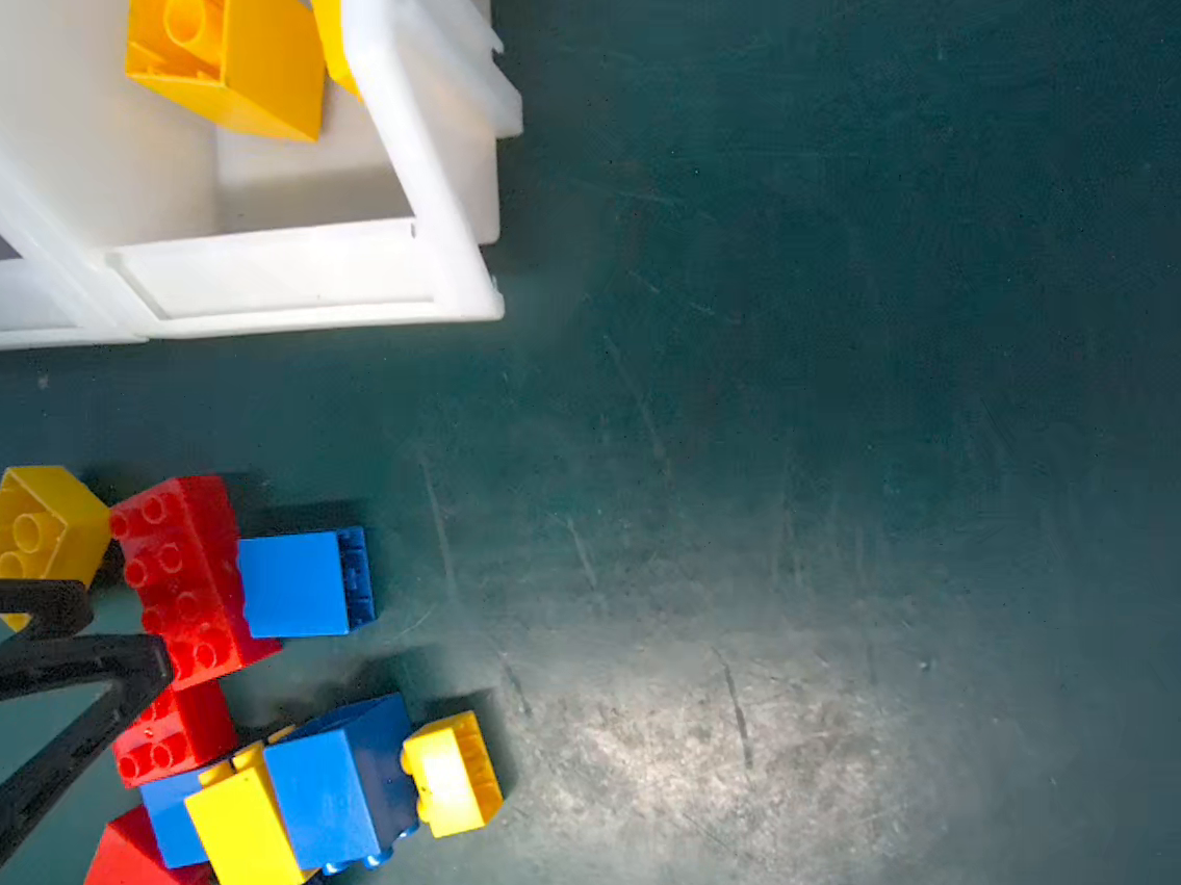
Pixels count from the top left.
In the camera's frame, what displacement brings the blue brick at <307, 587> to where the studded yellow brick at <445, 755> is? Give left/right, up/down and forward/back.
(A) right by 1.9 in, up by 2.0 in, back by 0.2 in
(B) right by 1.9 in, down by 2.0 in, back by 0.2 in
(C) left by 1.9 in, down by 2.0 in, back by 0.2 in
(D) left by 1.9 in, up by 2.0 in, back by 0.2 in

(B) right by 1.9 in, down by 2.0 in, back by 0.2 in

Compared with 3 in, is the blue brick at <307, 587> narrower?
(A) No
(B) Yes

(B) Yes

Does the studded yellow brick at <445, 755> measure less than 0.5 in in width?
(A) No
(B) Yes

(A) No

